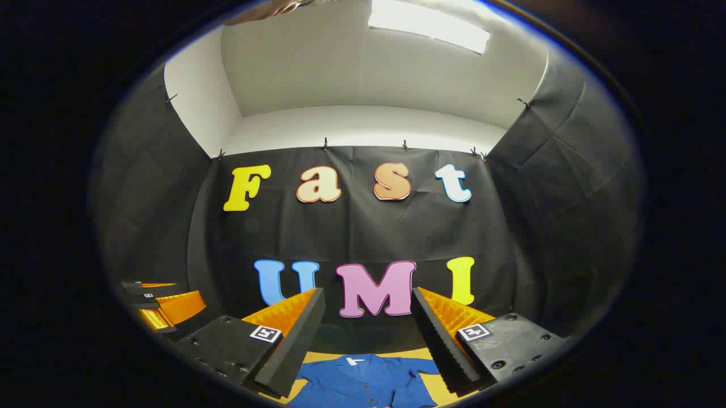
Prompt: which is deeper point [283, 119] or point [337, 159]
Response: point [283, 119]

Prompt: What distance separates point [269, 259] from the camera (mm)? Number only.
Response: 748

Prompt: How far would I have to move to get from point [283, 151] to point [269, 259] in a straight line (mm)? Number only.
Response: 722

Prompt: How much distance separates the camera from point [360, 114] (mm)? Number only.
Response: 2215

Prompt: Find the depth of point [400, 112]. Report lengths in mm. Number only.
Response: 2384

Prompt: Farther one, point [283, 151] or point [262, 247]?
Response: point [283, 151]

